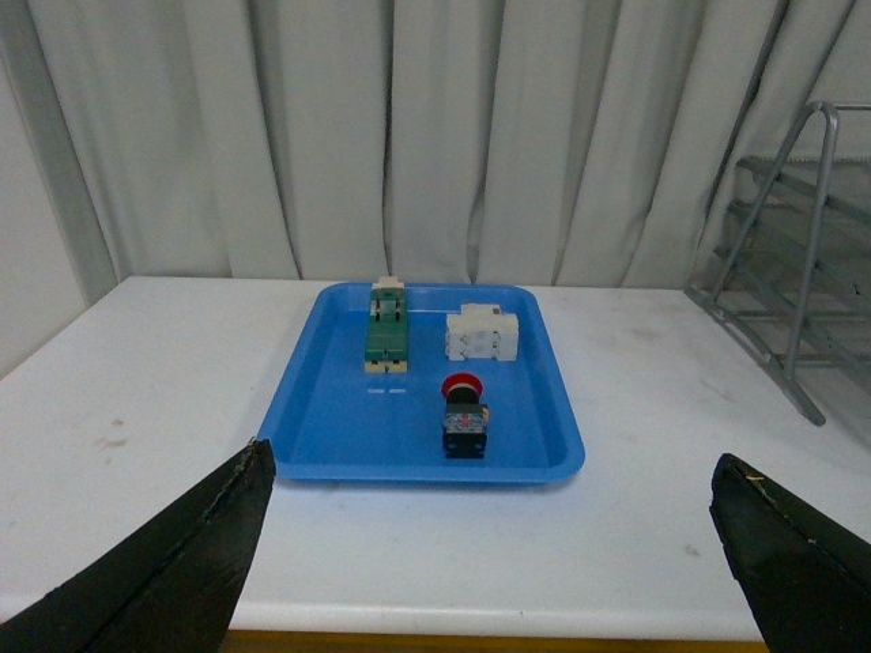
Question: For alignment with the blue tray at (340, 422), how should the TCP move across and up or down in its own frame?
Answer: left 9.4 centimeters; down 24.9 centimeters

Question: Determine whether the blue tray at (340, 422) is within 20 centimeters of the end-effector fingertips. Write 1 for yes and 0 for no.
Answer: 0

